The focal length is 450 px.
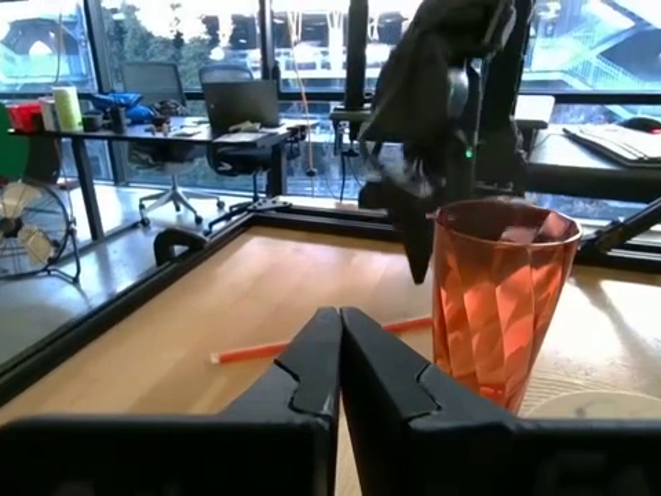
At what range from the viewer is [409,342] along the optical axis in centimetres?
44.6

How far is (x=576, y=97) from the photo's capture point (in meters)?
2.833

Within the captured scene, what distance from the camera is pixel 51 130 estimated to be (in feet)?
7.598

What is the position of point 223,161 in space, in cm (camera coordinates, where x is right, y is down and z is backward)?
(-60.2, -48.2, -246.5)

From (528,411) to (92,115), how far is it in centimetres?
270.5

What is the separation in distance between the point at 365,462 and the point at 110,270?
283.0 centimetres

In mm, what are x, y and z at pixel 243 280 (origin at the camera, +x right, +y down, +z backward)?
(-114, 42, -571)

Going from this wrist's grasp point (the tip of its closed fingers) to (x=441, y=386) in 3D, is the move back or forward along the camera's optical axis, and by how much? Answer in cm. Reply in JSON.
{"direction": "back", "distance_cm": 4.2}

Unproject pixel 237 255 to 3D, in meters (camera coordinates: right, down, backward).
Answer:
(-0.137, 0.011, -0.643)

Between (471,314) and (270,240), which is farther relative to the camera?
(270,240)

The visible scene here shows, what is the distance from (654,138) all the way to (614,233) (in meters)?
0.555

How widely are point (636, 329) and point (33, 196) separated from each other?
3.100 metres

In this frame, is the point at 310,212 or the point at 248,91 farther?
the point at 248,91

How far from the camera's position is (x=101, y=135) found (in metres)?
2.225

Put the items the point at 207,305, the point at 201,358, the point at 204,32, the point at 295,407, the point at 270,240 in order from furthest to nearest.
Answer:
the point at 204,32, the point at 270,240, the point at 207,305, the point at 201,358, the point at 295,407

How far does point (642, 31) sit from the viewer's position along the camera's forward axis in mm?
2633

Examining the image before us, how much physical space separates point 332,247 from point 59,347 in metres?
0.385

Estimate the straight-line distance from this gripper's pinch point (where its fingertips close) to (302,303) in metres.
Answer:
0.409

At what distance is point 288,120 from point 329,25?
98.9 cm

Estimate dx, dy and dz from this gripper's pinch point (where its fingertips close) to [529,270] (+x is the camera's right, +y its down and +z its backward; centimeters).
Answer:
(11.7, -0.6, -16.7)

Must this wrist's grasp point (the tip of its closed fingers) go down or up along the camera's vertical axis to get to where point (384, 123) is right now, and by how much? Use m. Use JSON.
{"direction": "up", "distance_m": 0.123}

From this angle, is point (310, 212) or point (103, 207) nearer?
point (310, 212)

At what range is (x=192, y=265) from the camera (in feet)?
1.967

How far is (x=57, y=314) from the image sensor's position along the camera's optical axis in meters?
2.132

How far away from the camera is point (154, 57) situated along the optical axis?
3.435 meters

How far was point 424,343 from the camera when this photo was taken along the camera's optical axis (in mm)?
444

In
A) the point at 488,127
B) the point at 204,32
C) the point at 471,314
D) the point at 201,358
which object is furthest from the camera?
the point at 204,32
